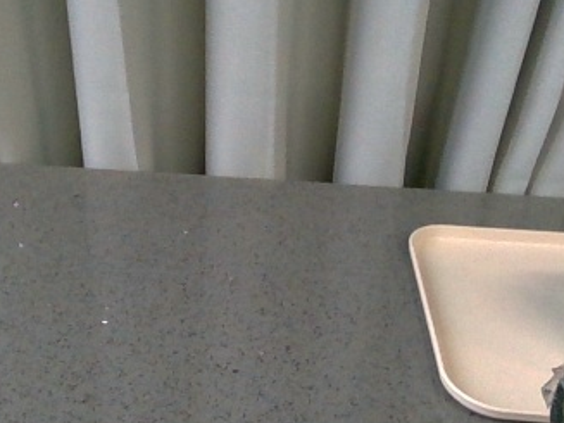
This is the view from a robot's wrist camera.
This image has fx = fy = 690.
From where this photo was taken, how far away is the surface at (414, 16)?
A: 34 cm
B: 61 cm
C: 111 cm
B: 61 cm
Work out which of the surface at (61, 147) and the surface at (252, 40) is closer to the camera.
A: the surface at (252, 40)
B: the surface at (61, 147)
A: the surface at (252, 40)
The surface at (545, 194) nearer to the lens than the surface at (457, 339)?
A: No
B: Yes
A: No
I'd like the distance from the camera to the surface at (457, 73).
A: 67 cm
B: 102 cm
A: 67 cm
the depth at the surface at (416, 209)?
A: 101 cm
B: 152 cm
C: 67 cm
C: 67 cm
